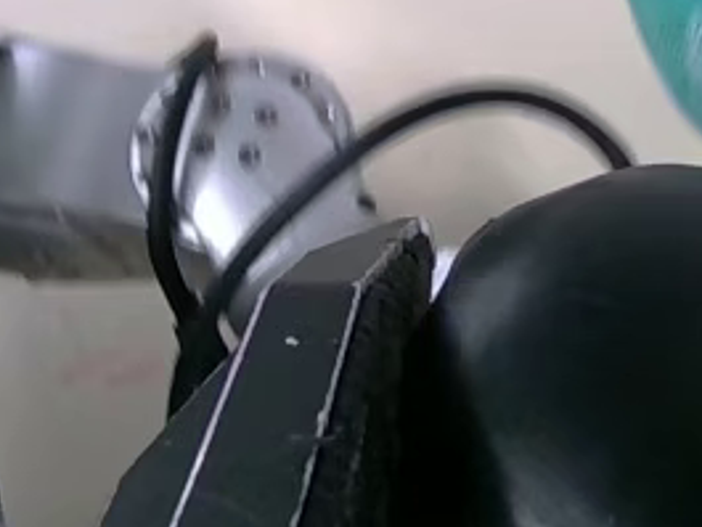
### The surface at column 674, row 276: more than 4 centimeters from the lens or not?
Yes.

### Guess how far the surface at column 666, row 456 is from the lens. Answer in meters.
0.069 meters.

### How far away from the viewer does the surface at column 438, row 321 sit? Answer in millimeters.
86 millimeters.

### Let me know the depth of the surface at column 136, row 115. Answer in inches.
10.8 inches.

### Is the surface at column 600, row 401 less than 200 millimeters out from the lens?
Yes.

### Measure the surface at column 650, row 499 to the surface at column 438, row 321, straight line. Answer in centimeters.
2.5 centimeters.

